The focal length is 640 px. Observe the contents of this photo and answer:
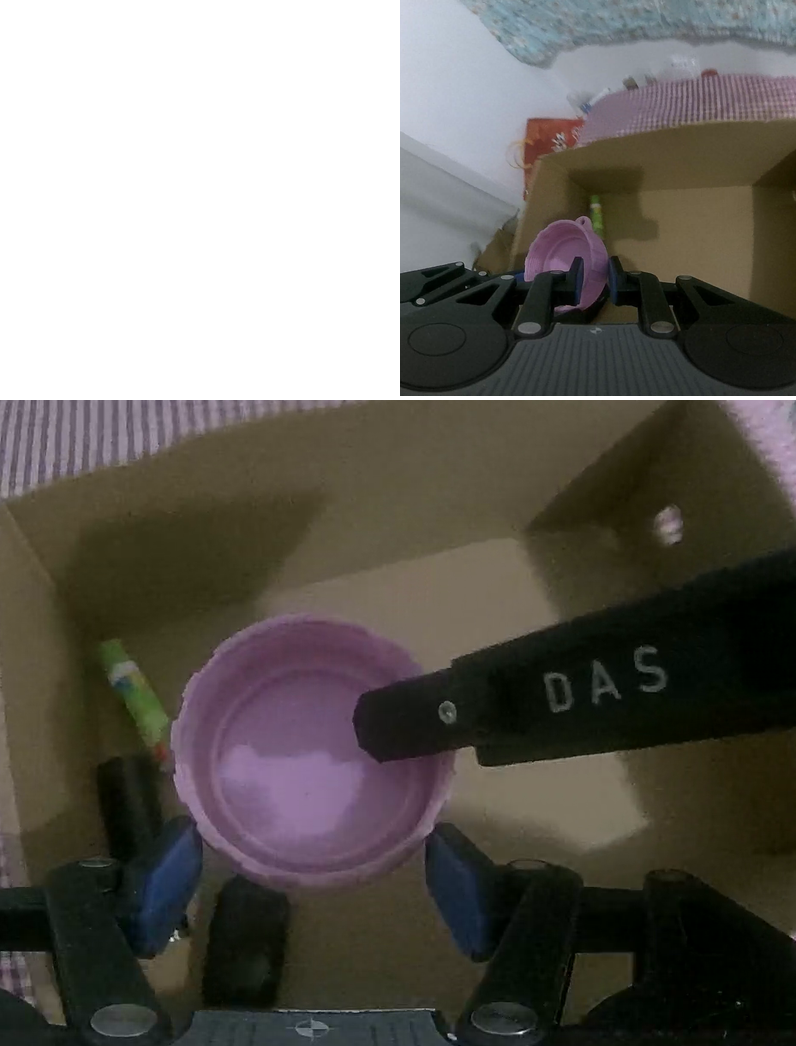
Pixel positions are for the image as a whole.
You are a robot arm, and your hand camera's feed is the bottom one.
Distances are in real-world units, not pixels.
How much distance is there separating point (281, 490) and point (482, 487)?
0.307 feet

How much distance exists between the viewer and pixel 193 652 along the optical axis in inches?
11.02

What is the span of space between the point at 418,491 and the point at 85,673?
0.533 ft

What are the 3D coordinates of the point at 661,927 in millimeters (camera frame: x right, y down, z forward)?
(37, 28, 81)

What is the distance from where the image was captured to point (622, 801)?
285 mm

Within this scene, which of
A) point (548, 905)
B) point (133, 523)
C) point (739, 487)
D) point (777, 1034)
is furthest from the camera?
point (739, 487)

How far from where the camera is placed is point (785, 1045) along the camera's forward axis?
0.183ft

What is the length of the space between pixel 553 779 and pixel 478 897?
193 millimetres

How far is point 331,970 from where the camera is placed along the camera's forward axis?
0.791 feet

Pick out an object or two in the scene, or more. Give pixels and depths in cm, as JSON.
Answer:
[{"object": "open cardboard box", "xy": [399, 464], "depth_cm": 23.9}, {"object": "green tube", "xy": [133, 695], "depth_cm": 25.7}, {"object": "purple bowl", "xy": [296, 771], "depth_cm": 15.3}]

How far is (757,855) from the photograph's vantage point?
275mm

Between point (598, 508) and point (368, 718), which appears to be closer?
point (368, 718)

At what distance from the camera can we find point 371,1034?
0.209ft

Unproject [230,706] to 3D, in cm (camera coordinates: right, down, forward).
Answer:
(-4.1, -0.4, 15.3)

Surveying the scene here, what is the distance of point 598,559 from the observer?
0.326m

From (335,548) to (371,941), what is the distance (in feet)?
0.555

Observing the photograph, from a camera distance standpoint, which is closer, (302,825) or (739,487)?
(302,825)

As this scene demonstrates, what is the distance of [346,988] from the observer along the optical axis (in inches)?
9.38
